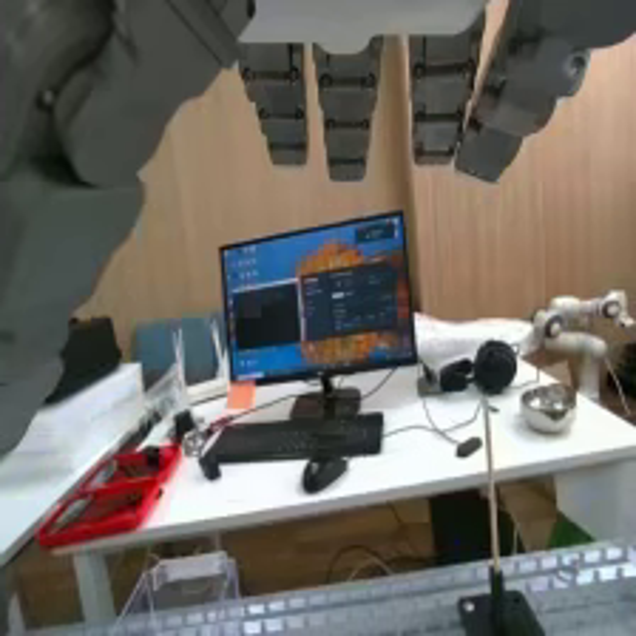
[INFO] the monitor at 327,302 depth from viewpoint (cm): 109.6
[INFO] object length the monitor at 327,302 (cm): 53.7
